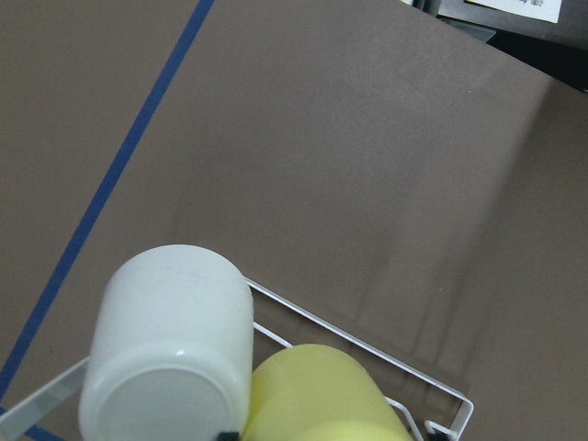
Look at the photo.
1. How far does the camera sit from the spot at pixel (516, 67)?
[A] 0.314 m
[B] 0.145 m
A
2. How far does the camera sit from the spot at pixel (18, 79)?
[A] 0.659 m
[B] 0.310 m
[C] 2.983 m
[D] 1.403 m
B
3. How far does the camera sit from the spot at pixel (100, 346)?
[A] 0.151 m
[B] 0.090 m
A
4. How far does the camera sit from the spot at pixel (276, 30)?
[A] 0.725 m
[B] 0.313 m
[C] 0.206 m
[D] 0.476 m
B
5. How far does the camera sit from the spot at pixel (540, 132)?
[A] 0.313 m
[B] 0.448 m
A
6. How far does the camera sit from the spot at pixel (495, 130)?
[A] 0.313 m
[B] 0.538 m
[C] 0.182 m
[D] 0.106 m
A
